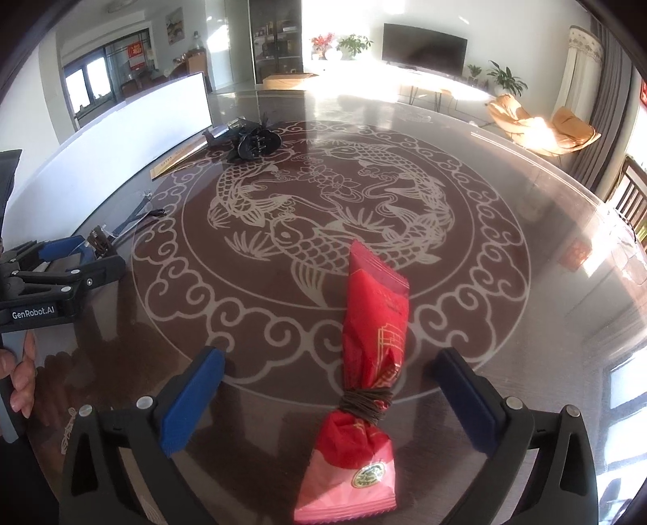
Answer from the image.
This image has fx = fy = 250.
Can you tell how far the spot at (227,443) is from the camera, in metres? around 0.089 metres
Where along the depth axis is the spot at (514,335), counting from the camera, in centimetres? around 11.8 centimetres
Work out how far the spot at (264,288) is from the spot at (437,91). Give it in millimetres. around 2624 millimetres
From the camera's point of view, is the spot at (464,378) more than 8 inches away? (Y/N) N
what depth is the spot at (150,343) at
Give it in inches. around 4.6 inches
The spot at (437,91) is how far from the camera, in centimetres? around 172.1 centimetres
